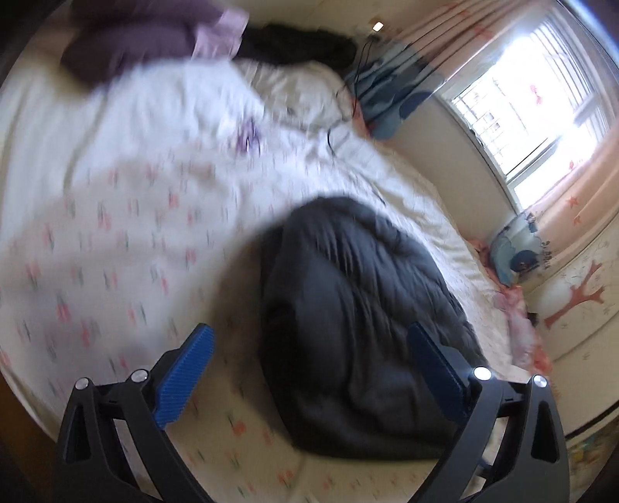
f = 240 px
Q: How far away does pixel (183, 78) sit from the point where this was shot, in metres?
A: 0.213 m
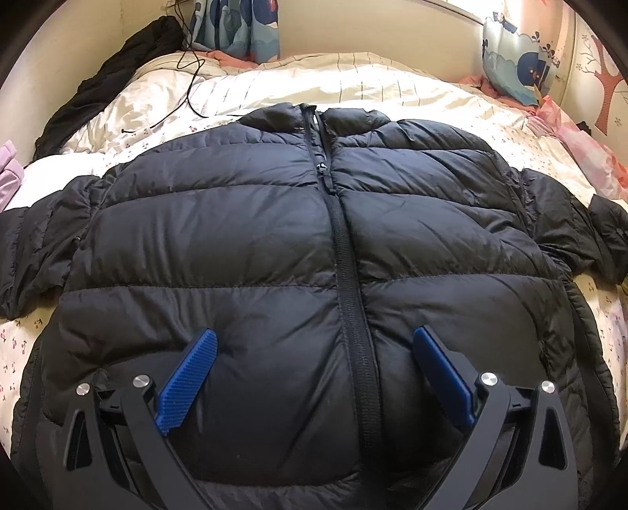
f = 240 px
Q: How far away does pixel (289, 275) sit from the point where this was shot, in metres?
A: 0.145 m
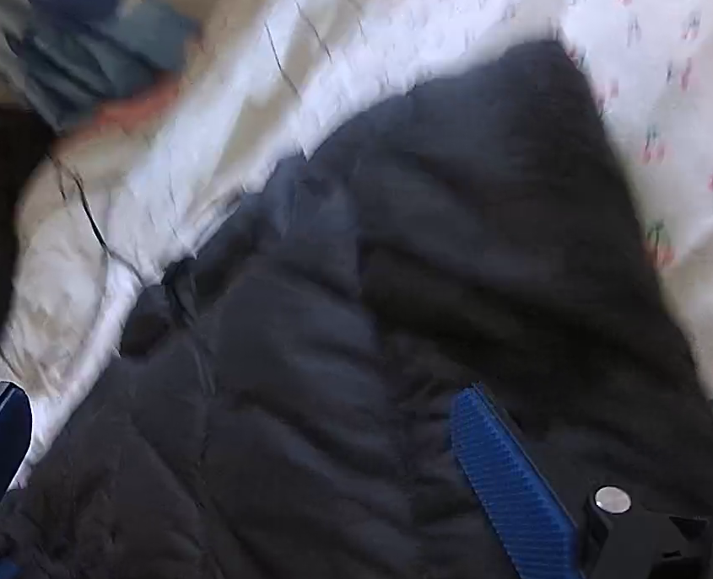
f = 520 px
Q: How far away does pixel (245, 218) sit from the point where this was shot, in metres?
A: 0.344 m
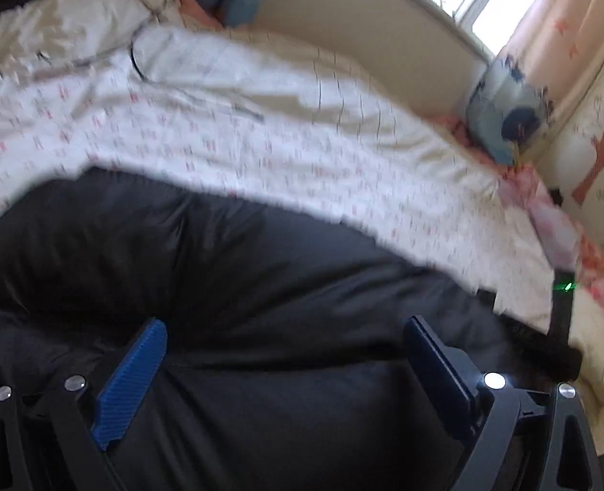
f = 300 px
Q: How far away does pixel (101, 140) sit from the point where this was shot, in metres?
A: 0.264 m
